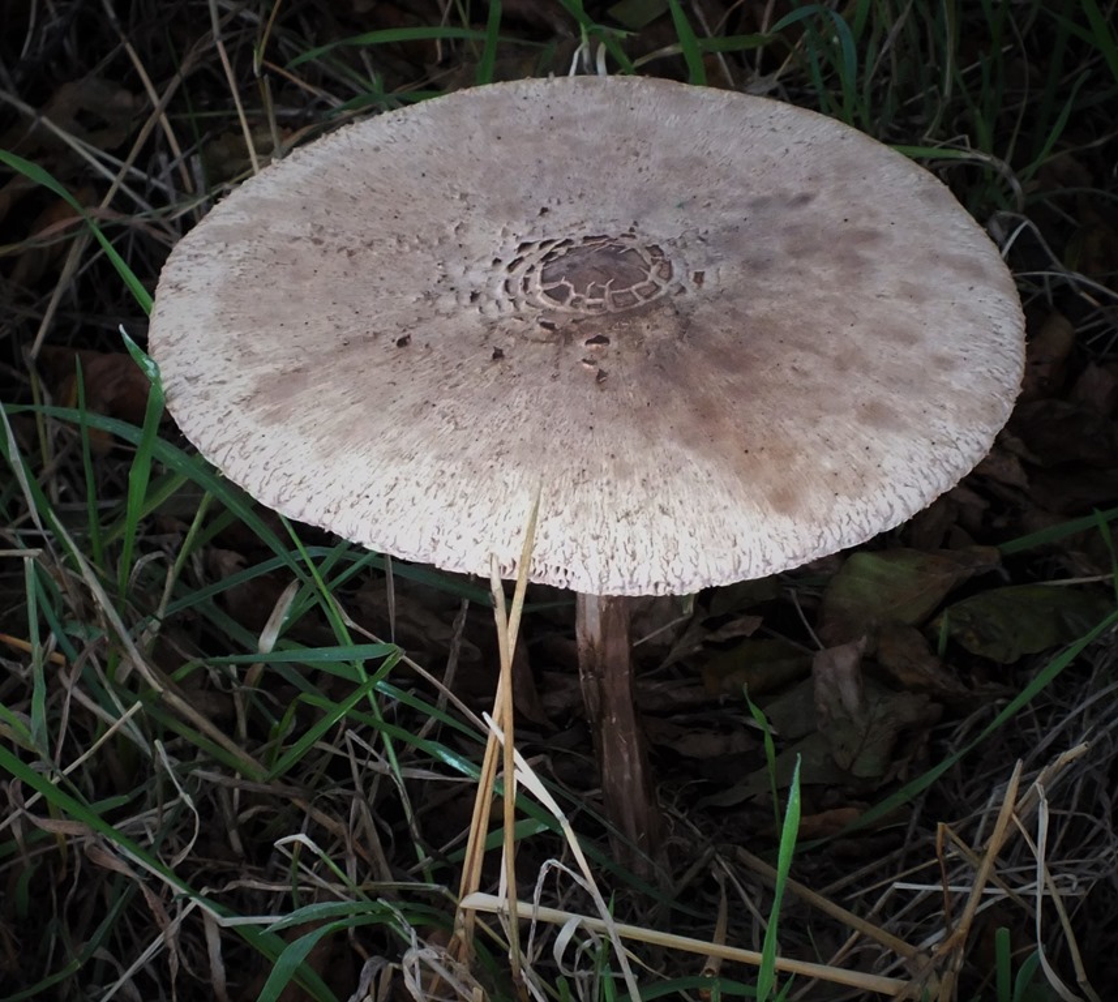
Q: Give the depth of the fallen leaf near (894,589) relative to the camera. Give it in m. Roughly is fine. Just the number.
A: 0.44
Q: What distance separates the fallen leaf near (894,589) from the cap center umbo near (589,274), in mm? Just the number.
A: 142
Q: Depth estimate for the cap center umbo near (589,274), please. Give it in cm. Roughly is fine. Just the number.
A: 35
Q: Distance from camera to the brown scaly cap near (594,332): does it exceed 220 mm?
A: yes
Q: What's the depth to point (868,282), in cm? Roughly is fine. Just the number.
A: 35
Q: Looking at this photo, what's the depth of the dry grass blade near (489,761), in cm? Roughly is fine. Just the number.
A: 32
